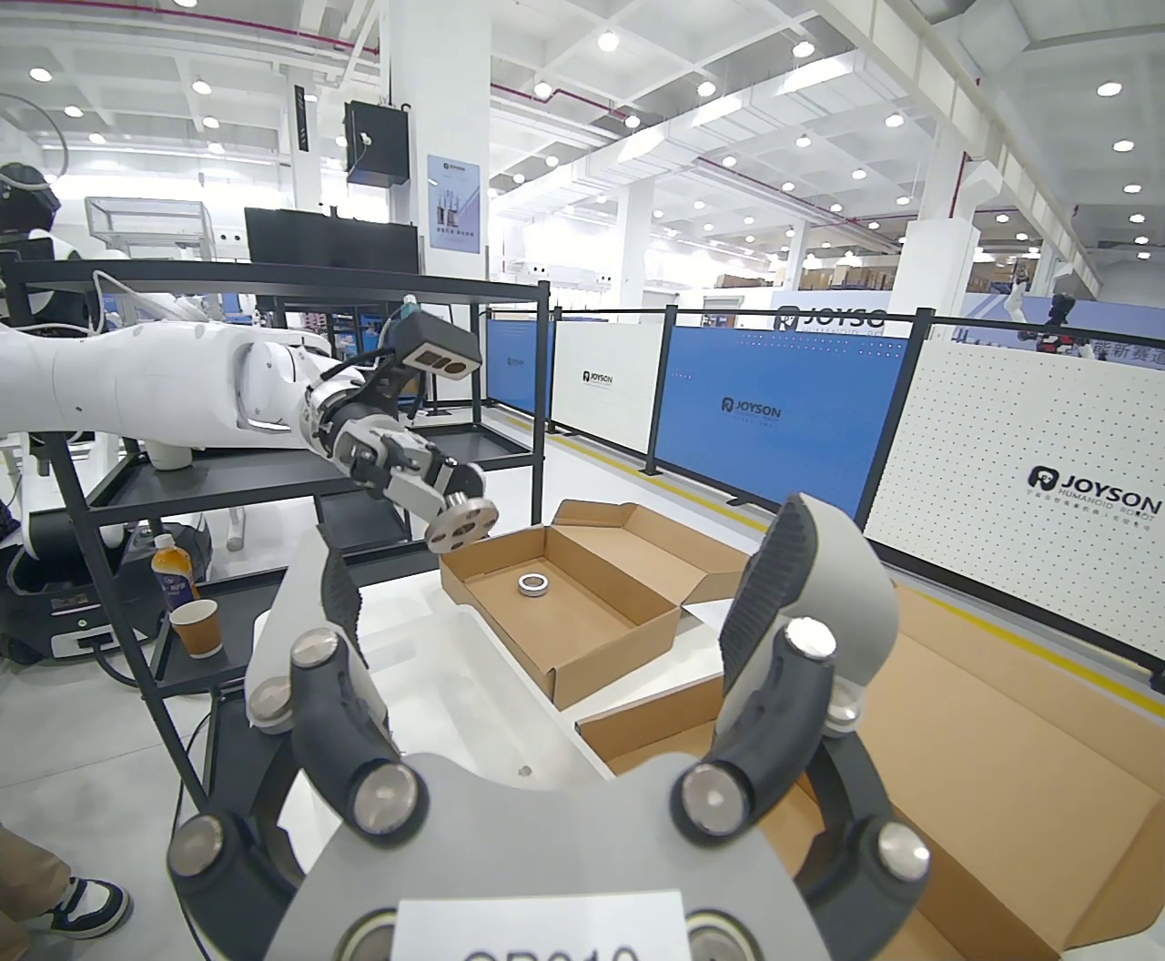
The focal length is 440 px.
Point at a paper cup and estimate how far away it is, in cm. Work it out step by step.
Location: (196, 622)
Edges: (192, 601), (199, 658)
Size in the image = sqrt((199 - 192)^2 + (658 - 601)^2) = 57 px
Real size: about 10.1 cm
Distance = focal length * real size / size in the image = 440 * 10.1 / 57 = 78.0 cm
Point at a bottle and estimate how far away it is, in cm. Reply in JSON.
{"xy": [171, 565], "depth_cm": 80.4}
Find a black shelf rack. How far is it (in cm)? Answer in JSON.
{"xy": [220, 479], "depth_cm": 76.4}
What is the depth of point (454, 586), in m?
0.630
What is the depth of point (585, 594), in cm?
67.3
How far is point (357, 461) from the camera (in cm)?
31.5
